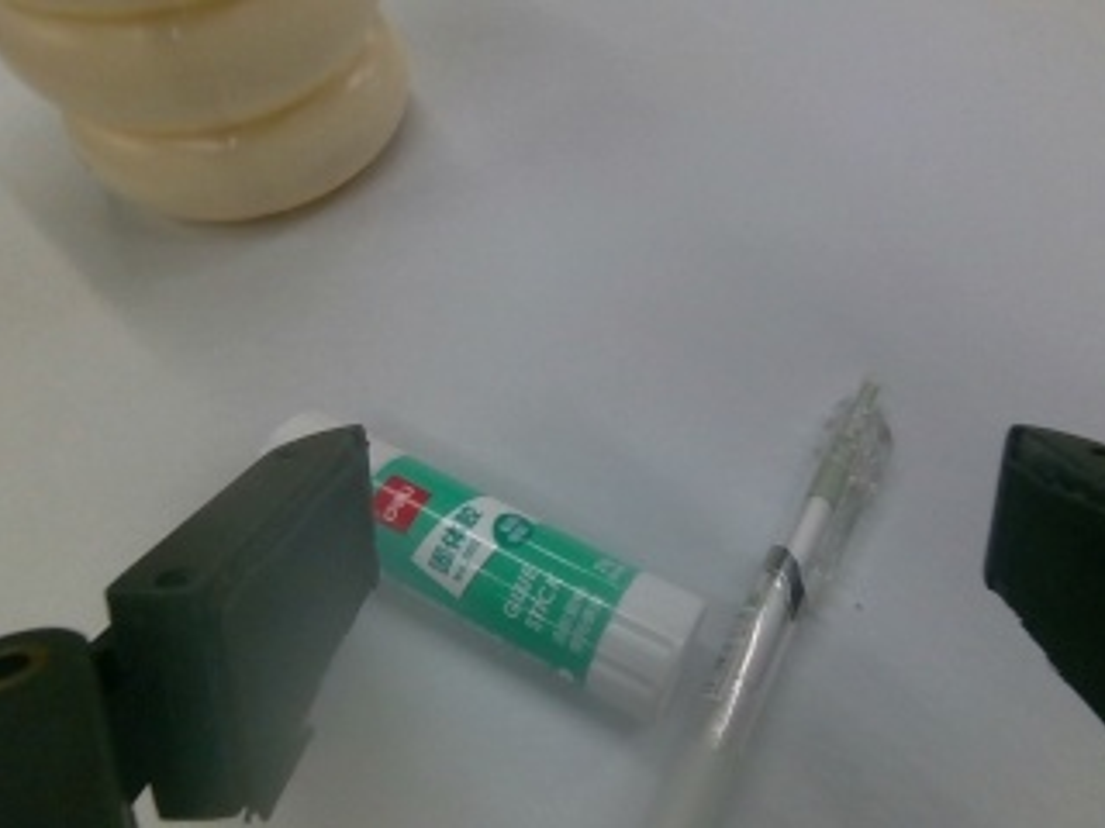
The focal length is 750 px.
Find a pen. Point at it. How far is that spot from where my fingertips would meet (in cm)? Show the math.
Where the fingertips would meet: at (672, 470), depth ≈ 11.2 cm
Pen: at (799, 564), depth ≈ 16.5 cm
Ahead = object depth − fingertip depth = 16.5 − 11.2 = 5.3 cm
Right of the fingertips ≈ 3.2 cm
Down from the fingertips ≈ 2.5 cm
Straight-line distance = √(ahead² + right² + down²) = √(5.3² + 3.2² + 2.5²) = 6.7 cm
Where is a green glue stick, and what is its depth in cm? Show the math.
Pixel: (602, 619)
Edge pixels: (487, 633), (540, 524)
Apparent size = √((540 − 487)² + (633 − 524)²) = 121 px
Actual size ≈ 2.3 cm
Distance from the camera = focal length × actual size ÷ apparent size = 750 × 2.3 ÷ 121 = 14.3 cm
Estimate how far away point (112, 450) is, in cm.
18.6
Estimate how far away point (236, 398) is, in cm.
19.3
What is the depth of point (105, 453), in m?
0.185
